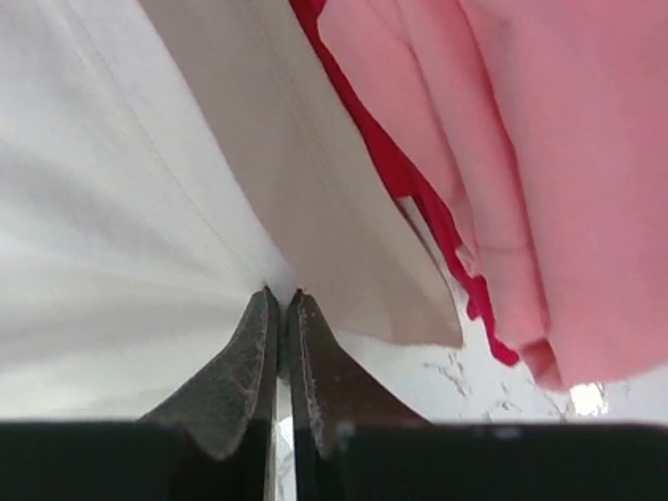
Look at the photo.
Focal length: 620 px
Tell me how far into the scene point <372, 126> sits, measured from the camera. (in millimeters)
Approximately 207mm.

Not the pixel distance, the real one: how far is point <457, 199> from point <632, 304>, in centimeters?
roughly 5.3cm

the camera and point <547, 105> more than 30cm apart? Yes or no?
no

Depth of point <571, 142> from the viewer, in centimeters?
Depth: 14.2cm.

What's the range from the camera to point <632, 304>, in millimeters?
Around 147mm.

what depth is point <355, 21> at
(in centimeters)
16.8cm from the camera.

